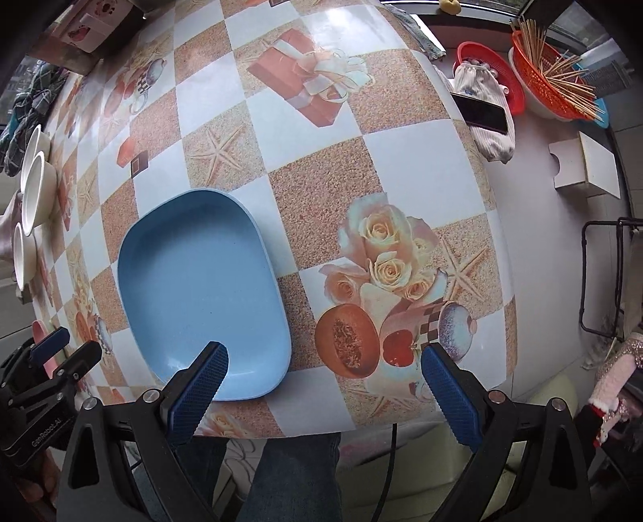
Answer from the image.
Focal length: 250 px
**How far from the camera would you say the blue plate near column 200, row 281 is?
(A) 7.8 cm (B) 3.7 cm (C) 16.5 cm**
C

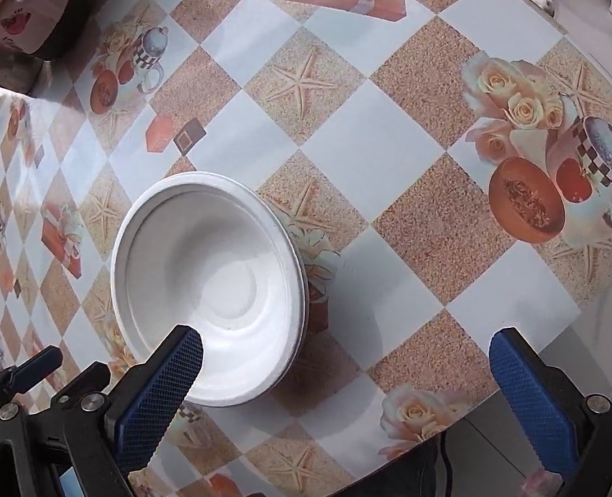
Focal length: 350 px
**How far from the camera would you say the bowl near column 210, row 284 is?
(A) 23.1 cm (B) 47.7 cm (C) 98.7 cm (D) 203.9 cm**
A

